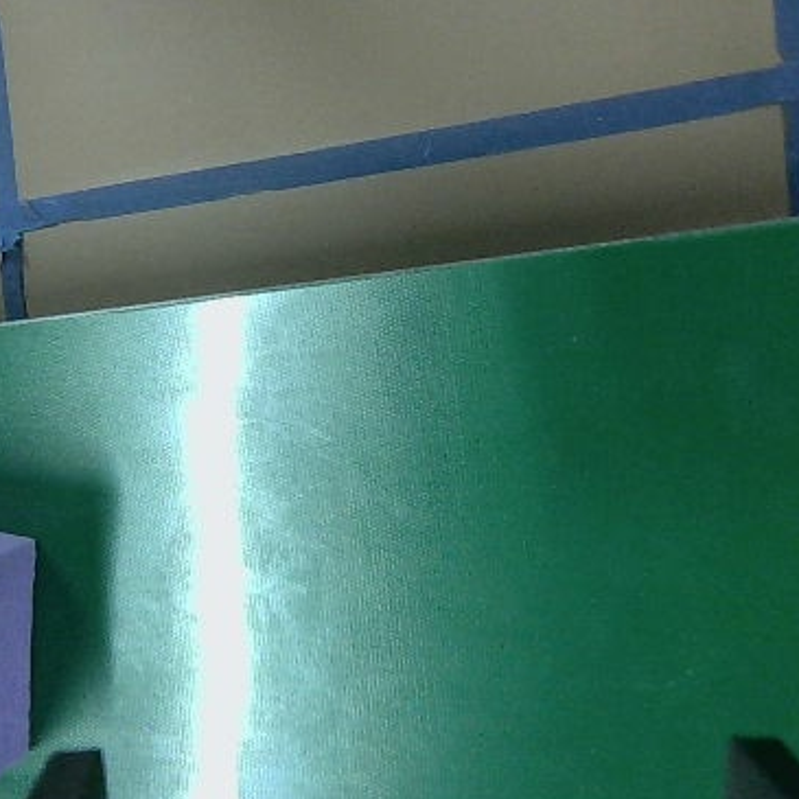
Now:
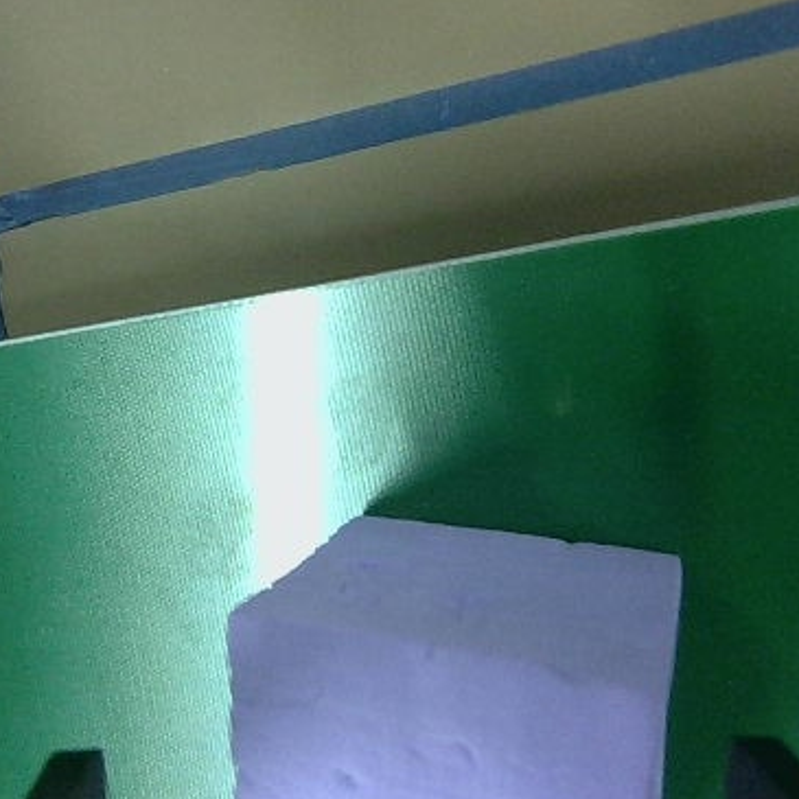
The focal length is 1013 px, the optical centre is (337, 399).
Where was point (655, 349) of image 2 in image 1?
[590, 341]
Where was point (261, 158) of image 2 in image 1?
[267, 180]
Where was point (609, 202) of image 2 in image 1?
[560, 233]
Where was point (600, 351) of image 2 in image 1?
[548, 341]
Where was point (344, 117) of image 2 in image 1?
[341, 149]
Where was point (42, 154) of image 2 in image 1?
[72, 165]
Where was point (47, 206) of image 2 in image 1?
[73, 211]
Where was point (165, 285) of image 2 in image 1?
[174, 285]
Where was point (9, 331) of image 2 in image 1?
[30, 319]
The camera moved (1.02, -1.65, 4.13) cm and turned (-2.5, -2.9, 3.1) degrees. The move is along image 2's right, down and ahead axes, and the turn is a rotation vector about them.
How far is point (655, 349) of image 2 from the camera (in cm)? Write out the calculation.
In image 1: (590, 341)
Lens distortion: small
Without the rotation = (590, 341) rotated by (2.5, 2.9, -3.1) degrees = (641, 280)
Disparity in y = 280 - 349 = -69 px
Pixels from centre = 280 - 399 = -119 px
Depth = (focal length · move down - pixels from centre · move ahead) / disparity = (1013 · (-1.65) - (-119) · 4.13) / (-69) = (-1671.45 - (-491.47)) / (-69) = -1179.98 / (-69) = 17.1 cm
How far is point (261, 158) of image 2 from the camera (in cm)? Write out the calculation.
In image 1: (267, 180)
Lens distortion: small
Without the rotation = (267, 180) rotated by (2.5, 2.9, -3.1) degrees = (305, 137)
Disparity in x = 305 - 261 = 44 px
Pixels from centre = 305 - 337 = -32 px
Depth = (focal length · move right - pixels from centre · move ahead) / disparity = (1013 · 1.02 - (-32) · 4.13) / 44 = (1033.26 - (-132.16)) / 44 = 1165.42 / 44 = 26.5 cm
